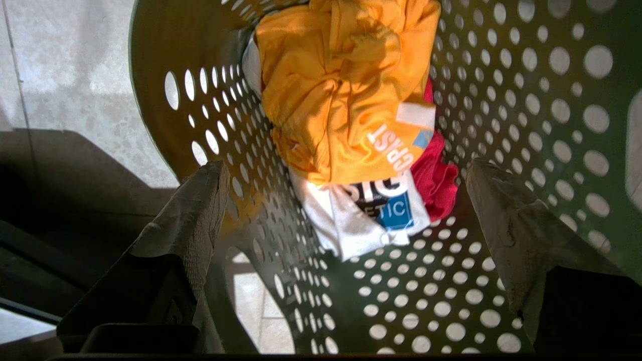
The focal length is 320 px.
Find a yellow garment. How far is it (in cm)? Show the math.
Location: (346, 48)
Edge pixels: (263, 92), (422, 92)
Span in the image = 422 - 263 = 159 px
Physical span ≈ 18.8 cm
Distance from the camera = focal length × physical span / span in the image = 320 × 18.8 / 159 = 37.8 cm
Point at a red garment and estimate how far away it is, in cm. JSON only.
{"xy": [431, 168], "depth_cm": 44.7}
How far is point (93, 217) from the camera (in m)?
0.516
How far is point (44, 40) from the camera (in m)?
0.420
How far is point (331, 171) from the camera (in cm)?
37.6
